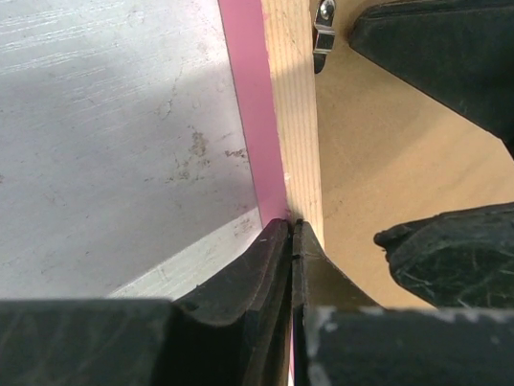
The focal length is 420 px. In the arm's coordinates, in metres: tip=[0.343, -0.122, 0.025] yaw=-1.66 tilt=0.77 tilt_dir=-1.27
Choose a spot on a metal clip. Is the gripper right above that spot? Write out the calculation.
Metal clip: at (324, 20)
Where the gripper would land: (262, 205)
Gap right in the image ≈ 0.022 m
Gap up in the image ≈ 0.067 m
Image right, in the arm's axes = (cos(yaw), sin(yaw)) = (cos(-1.66), sin(-1.66)) = (-0.089, -0.996)
Image up, in the arm's axes = (-sin(yaw), cos(yaw)) = (0.996, -0.089)
Move = gap right × image right + gap up × image up = 0.022 × (-0.089, -0.996) + 0.067 × (0.996, -0.089) = (0.065, -0.028) m
New position = tip + move = (0.343, -0.122) + (0.065, -0.028) = (0.408, -0.150) m
Distance to move = √(0.065² + (-0.028)²) = 0.071 m
Lined up (within 0.02 m)? 0.071 ≥ 0.02, so no
